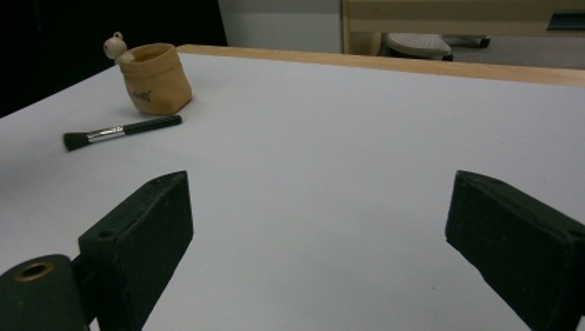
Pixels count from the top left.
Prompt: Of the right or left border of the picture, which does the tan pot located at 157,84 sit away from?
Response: Right.

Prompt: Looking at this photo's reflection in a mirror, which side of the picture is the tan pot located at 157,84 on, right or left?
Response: Right.

